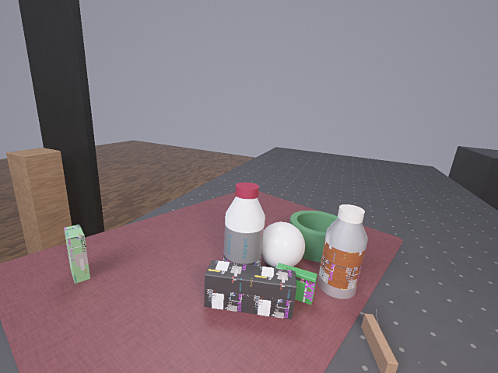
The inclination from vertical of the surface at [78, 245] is 0°.
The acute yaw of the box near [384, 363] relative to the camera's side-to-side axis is 87°.
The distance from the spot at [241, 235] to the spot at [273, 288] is 74 millimeters.
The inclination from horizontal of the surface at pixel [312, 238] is 90°.
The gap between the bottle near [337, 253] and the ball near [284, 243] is 26 millimeters.
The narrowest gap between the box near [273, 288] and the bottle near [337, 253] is 52 millimeters.
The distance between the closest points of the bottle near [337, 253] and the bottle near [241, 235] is 82 millimeters.
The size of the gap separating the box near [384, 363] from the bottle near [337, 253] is 44 millimeters.
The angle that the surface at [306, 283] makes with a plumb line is 0°.
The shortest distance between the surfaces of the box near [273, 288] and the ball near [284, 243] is 42 millimeters.
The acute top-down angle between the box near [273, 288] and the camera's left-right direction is 7°.
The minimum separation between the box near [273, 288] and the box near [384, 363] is 79 millimeters.
